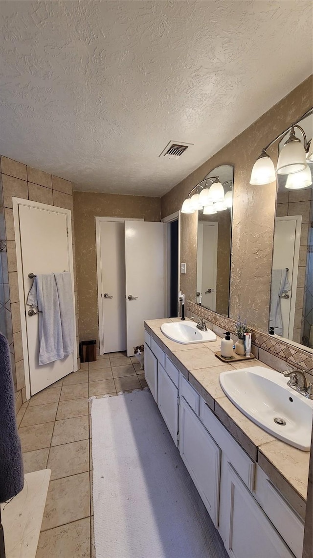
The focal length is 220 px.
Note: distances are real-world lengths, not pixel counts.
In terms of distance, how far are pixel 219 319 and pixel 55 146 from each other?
1.98 metres

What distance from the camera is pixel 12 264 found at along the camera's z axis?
2.13m

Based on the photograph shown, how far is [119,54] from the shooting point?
99cm

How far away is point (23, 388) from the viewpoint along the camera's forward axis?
2297 mm

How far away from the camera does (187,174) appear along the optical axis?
2.41 m

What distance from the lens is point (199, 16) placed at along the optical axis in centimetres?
83

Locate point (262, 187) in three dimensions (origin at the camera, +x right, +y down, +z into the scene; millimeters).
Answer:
(675, -583, 1416)

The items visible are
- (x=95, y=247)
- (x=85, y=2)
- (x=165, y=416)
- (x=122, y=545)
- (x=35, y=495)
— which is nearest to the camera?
(x=85, y=2)

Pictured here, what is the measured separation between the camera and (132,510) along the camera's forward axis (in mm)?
1310

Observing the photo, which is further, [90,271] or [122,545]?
[90,271]

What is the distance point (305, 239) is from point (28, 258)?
2373mm

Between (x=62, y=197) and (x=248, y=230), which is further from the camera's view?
(x=62, y=197)

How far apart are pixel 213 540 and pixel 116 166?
9.21 feet

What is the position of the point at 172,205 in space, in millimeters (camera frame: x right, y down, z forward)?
(216, -966, 2926)

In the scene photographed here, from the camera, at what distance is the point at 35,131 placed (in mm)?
1596

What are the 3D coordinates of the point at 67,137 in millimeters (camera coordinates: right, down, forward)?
(-673, -1068, 1686)

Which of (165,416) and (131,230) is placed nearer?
(165,416)

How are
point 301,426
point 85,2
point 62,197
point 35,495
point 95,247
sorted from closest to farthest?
point 85,2, point 301,426, point 35,495, point 62,197, point 95,247

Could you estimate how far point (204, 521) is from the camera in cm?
125

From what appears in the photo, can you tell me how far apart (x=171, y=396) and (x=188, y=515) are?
0.62 metres

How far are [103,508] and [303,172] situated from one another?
2.19 metres

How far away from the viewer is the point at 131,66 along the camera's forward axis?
3.45 ft

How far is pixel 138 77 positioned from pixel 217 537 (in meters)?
2.42
